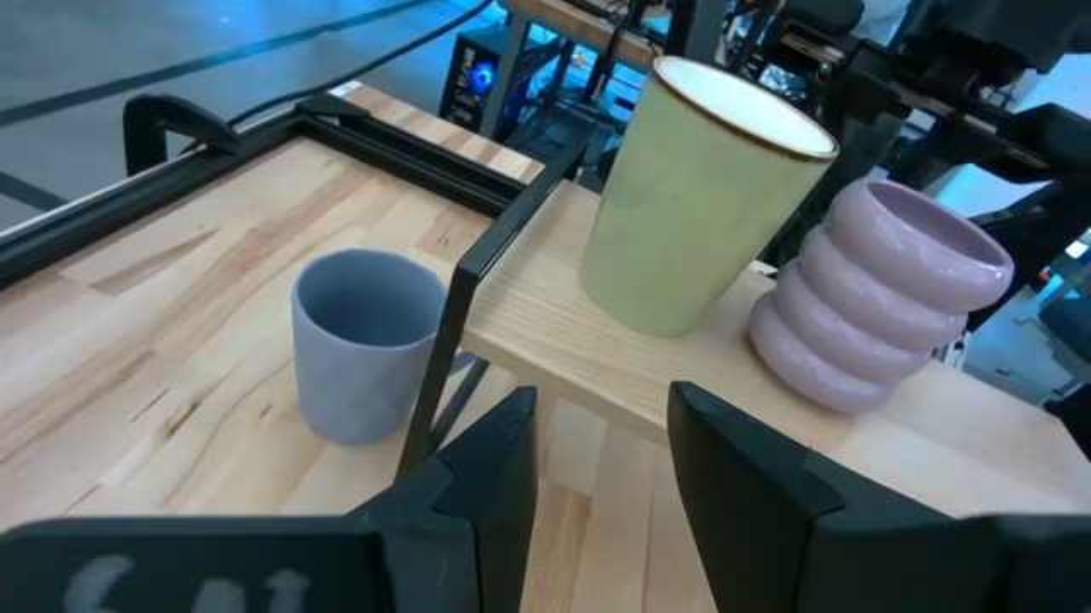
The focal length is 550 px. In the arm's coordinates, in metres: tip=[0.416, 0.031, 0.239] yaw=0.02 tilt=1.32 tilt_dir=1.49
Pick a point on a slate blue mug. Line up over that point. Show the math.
Slate blue mug: pixel (369, 297)
Spot straight below the gripper: below the picture
Error right in the picture ≈ -0.078 m
Error up in the picture ≈ 0.220 m
Picture right, in the arm's axes = (cos(yaw), sin(yaw)) = (cos(0.02), sin(0.02)) = (1.000, 0.020)
Picture up, in the arm's axes = (-sin(yaw), cos(yaw)) = (-0.020, 1.000)
Move = error right × picture right + error up × picture up = -0.078 × (1.000, 0.020) + 0.220 × (-0.020, 1.000) = (-0.082, 0.218) m
Goal = tip + move = (0.416, 0.031) + (-0.082, 0.218) = (0.334, 0.249) m
Length of the move = √((-0.082)² + 0.218²) = 0.233 m
Lined up already (within 0.02 m)? 0.233 ≥ 0.02, so no
